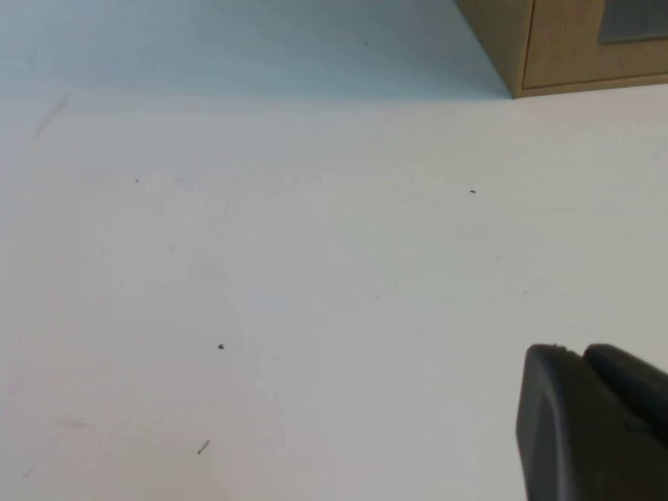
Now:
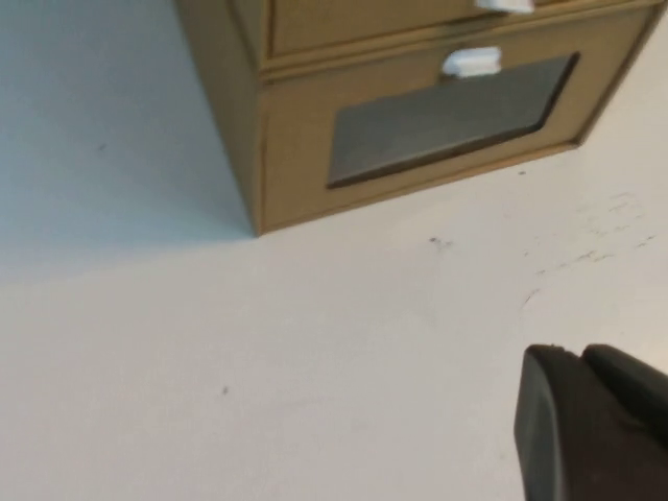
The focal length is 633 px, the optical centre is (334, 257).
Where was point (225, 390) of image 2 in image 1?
[433, 178]
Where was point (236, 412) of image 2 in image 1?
[443, 193]
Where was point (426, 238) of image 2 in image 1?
out of view
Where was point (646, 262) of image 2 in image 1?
out of view
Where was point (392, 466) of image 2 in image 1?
[633, 246]
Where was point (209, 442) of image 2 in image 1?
[410, 211]
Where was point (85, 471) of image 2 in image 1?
[280, 219]
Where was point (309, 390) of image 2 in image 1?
[529, 183]
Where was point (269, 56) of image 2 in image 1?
out of view
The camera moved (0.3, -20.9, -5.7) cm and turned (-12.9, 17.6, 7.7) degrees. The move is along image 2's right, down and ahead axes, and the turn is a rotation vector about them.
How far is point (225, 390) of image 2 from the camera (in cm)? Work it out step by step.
Match in image 1: (433, 178)
Lens distortion: small
Corrected for the turn = (433, 178) rotated by (12.9, -17.6, -7.7) degrees = (214, 25)
Disparity in y = 25 - 390 = -365 px
Pixels from centre = 25 - 257 = -232 px
Depth = (focal length × move down - pixels from centre × move ahead) / disparity = (633 × (-20.9) - (-232) × (-5.7)) / (-365) = (-13229.7 - 1322.4) / (-365) = -14552.1 / (-365) = 39.9 cm
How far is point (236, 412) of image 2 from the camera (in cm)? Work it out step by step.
Match in image 1: (443, 193)
Lens distortion: small
Corrected for the turn = (443, 193) rotated by (12.9, -17.6, -7.7) degrees = (227, 41)
Disparity in y = 41 - 412 = -371 px
Pixels from centre = 41 - 257 = -216 px
Depth = (focal length × move down - pixels from centre × move ahead) / disparity = (633 × (-20.9) - (-216) × (-5.7)) / (-371) = (-13229.7 - 1231.2) / (-371) = -14460.9 / (-371) = 39.0 cm
